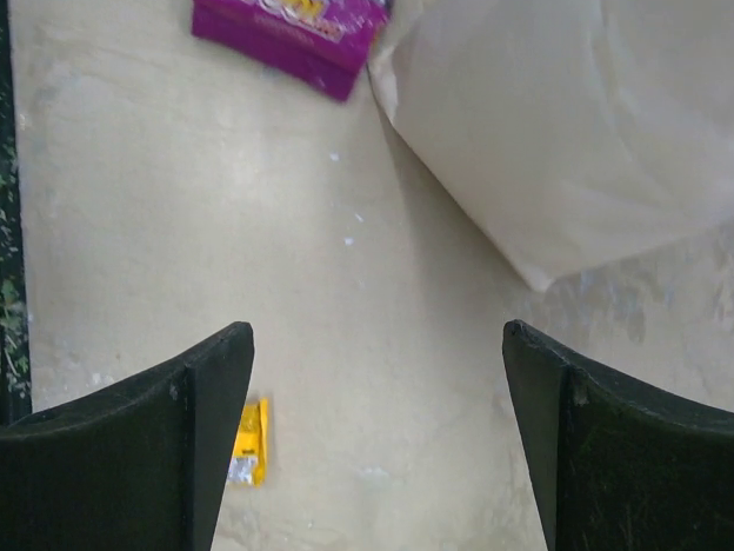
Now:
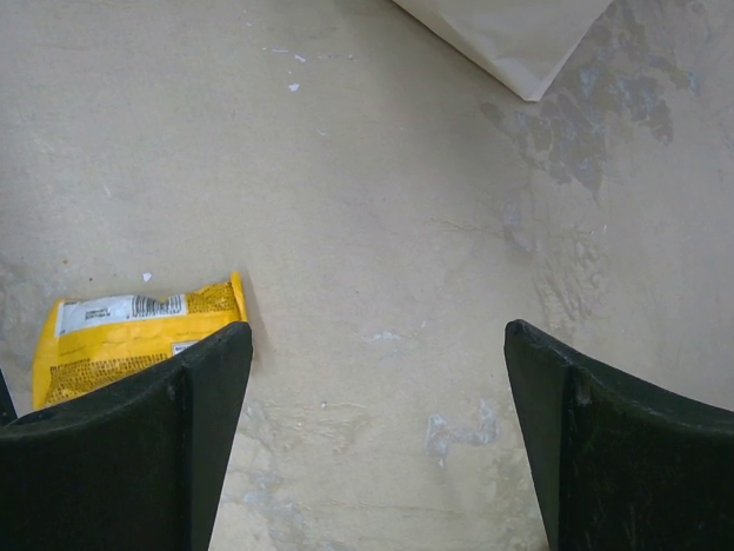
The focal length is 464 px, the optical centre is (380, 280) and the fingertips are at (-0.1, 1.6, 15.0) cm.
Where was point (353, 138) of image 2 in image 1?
[387, 294]
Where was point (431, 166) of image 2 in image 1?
[444, 330]
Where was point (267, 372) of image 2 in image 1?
[268, 486]
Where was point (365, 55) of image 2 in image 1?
[411, 225]
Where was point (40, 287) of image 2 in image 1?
[90, 376]
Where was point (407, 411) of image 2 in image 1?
[380, 542]
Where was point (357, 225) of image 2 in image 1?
[373, 370]
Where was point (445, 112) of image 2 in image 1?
[466, 286]
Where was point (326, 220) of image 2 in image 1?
[349, 361]
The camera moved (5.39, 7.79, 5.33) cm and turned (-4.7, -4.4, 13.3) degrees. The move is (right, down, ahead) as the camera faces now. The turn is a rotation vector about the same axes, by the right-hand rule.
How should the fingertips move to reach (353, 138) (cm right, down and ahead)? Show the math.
Same point in image 1: (387, 294)
Lens distortion: small
Corrected for the turn = (387, 294) rotated by (4.7, 4.4, -13.3) degrees = (421, 250)
Parallax in y = 250 - 138 = 112 px
Pixels from centre = 250 - 280 = -30 px
Depth = (focal length · move down - pixels from centre · move ahead) / parallax = (464 · 7.79 - (-30) · 5.33) / 112 = (3614.56 - (-159.9)) / 112 = 3774.46 / 112 = 33.7 cm
Right of the camera = (x - centre x) · depth / focal length = (353 - 380) · 33.7 / 464 = -2.0 cm
Down from the camera = (y - centre y) · depth / focal length = (138 - 280) · 33.7 / 464 = -10.3 cm
Offset = (right, down, depth) - fingertips = (-2.0, -10.3, 33.7) - (-0.1, 1.6, 15.0) = (-1.9, -11.9, 18.7) cm
If I closed now, would that point be between the fingertips? no
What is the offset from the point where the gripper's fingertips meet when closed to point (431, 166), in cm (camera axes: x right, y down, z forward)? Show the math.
Same point in image 1: (444, 330)
Lens distortion: small
Corrected for the turn = (444, 330) rotated by (4.7, 4.4, -13.3) degrees = (486, 272)
Parallax in y = 272 - 166 = 106 px
Pixels from centre = 272 - 280 = -8 px
Depth = (focal length · move down - pixels from centre · move ahead) / parallax = (464 · 7.79 - (-8) · 5.33) / 106 = (3614.56 - (-42.64)) / 106 = 3657.2 / 106 = 34.5 cm
Right of the camera = (x - centre x) · depth / focal length = (431 - 380) · 34.5 / 464 = 3.8 cm
Down from the camera = (y - centre y) · depth / focal length = (166 - 280) · 34.5 / 464 = -8.5 cm
Offset = (right, down, depth) - fingertips = (3.8, -8.5, 34.5) - (-0.1, 1.6, 15.0) = (3.9, -10.1, 19.5) cm
If I closed now, would that point be between the fingertips? no
